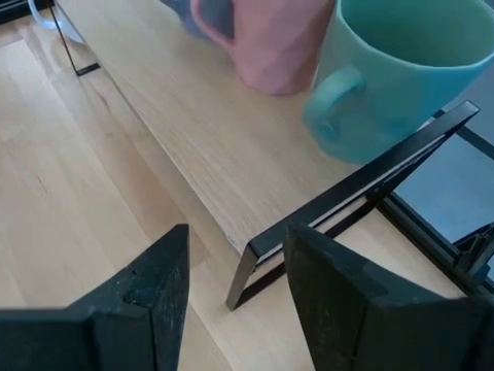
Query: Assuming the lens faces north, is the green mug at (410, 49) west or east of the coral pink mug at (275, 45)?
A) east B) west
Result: A
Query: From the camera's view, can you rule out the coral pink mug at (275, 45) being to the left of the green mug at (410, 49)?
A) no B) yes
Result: A
